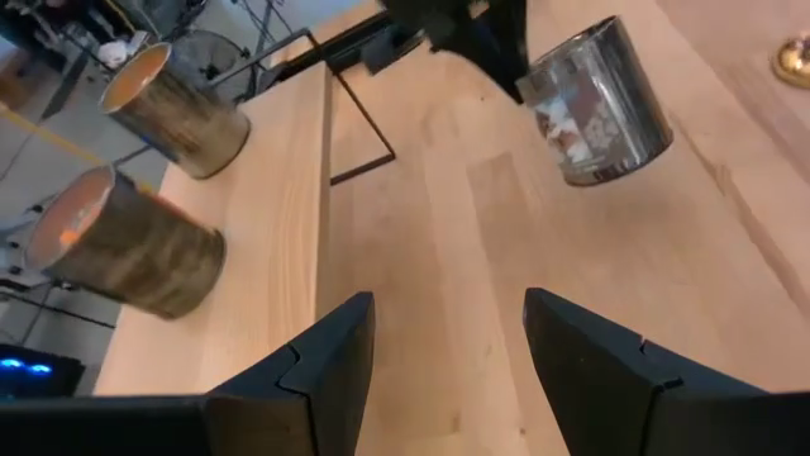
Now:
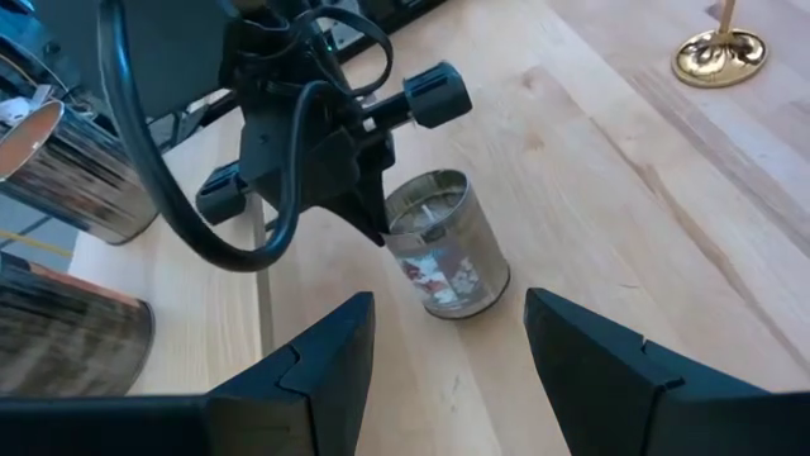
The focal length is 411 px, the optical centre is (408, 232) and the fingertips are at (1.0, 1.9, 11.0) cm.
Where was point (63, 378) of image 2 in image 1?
[152, 283]
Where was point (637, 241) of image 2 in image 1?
[695, 239]
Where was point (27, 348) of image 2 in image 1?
[128, 252]
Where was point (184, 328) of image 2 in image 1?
[250, 261]
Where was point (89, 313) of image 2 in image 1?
[176, 232]
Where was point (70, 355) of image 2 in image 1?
[159, 264]
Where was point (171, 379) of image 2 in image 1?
[235, 303]
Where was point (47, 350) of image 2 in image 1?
[142, 256]
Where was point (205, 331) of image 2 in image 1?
[268, 267]
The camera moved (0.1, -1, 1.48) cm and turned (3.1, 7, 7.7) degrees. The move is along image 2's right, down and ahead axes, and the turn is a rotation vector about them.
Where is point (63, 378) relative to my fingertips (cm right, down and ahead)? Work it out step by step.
Match in image 1: (152, 283)
Lens distortion: small
With the camera's turn undone = (152, 283) rotated by (-3.1, -7, -7.7) degrees = (85, 352)
Shift in y = 352 - 378 = -26 px
Pixels from centre = 352 - 232 = 120 px
Depth = (focal length · move down - pixels from centre · move ahead) / shift = (411 · (-1) - 120 · 1.48) / (-26) = (-411 - 177.6) / (-26) = -588.6 / (-26) = 22.6 cm
Right of the camera ≈ -19.2 cm
Down from the camera ≈ 8.2 cm
Offset = (right, down, depth) - fingertips = (-19.2, 8.2, 22.6) - (1.0, 1.9, 11.0) = (-20.2, 6.3, 11.6) cm
Between the fingers? no
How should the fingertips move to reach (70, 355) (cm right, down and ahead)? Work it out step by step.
Match in image 1: (159, 264)
Lens distortion: small
With the camera's turn undone = (159, 264) rotated by (-3.1, -7, -7.7) degrees = (91, 330)
Shift in y = 330 - 355 = -25 px
Pixels from centre = 330 - 232 = 98 px
Depth = (focal length · move down - pixels from centre · move ahead) / shift = (411 · (-1) - 98 · 1.48) / (-25) = (-411 - 145.04) / (-25) = -556.04 / (-25) = 22.2 cm
Right of the camera ≈ -18.5 cm
Down from the camera ≈ 6.7 cm
Offset = (right, down, depth) - fingertips = (-18.5, 6.7, 22.2) - (1.0, 1.9, 11.0) = (-19.5, 4.8, 11.2) cm
Between the fingers? no
